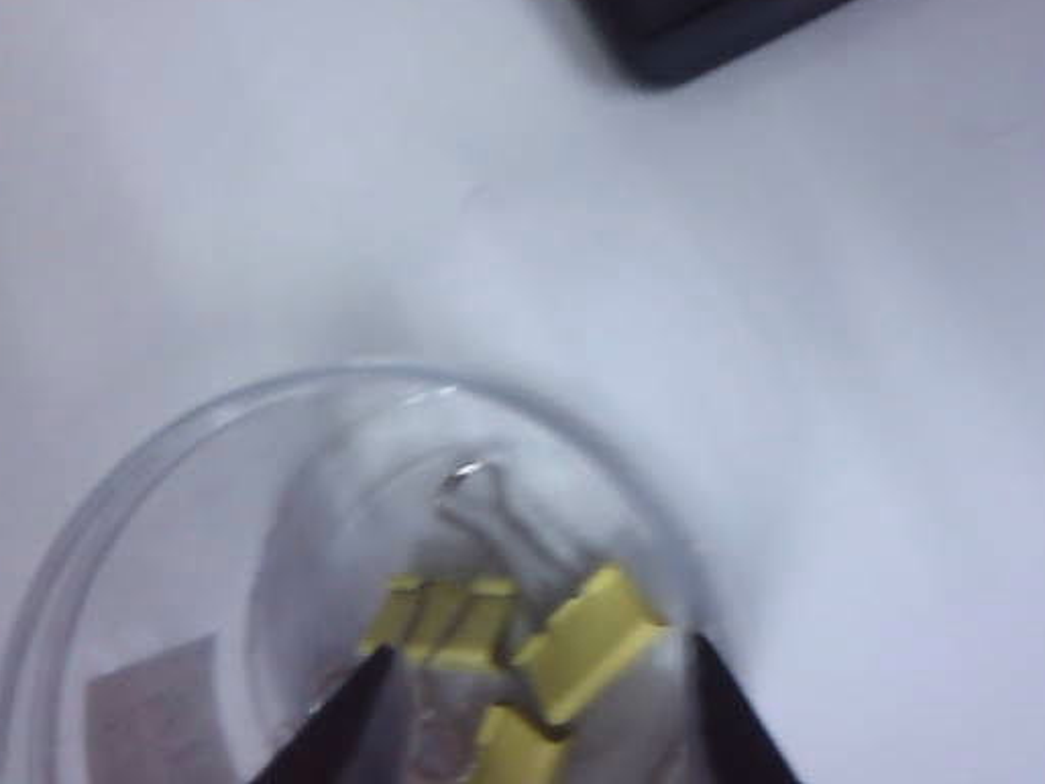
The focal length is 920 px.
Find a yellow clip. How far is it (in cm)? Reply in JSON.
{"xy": [599, 632], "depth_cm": 15.8}
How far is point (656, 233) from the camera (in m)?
0.19
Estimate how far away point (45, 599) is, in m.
0.19
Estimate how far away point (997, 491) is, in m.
0.17
